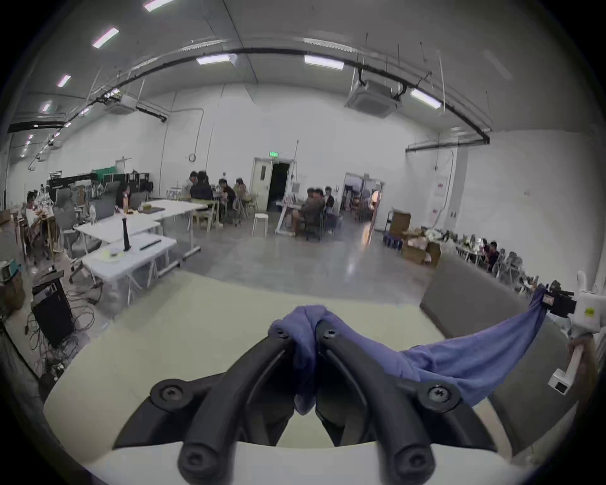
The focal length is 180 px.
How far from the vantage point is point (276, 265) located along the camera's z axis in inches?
106.81

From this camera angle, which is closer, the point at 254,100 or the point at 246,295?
the point at 246,295

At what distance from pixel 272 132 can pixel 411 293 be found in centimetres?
657.5

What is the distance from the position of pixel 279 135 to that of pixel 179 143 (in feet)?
14.10

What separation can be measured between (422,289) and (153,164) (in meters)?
10.28

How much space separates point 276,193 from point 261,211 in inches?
35.15

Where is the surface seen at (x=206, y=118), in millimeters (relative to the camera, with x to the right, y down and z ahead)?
(-3856, -4975, 5361)

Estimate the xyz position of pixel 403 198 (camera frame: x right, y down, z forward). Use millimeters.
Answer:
(4177, -1861, 6625)

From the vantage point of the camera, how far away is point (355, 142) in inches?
236.39

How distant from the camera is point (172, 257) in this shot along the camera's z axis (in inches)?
85.81

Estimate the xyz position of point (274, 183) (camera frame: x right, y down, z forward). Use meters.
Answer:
(-1.104, -2.244, 6.500)

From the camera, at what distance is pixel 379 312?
3.657 ft

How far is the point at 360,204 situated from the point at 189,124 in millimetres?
7828

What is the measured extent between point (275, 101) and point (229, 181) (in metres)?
3.61

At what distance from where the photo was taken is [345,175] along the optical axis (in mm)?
6398

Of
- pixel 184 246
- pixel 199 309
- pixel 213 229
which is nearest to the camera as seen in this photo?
pixel 199 309

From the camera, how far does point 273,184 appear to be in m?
6.52

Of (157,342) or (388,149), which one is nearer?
(157,342)

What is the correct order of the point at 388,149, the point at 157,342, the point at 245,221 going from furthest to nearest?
the point at 388,149, the point at 245,221, the point at 157,342

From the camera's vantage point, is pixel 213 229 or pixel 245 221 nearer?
pixel 213 229

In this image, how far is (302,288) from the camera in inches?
87.84

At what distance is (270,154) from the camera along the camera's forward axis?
604.9cm

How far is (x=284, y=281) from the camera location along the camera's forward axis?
2301mm
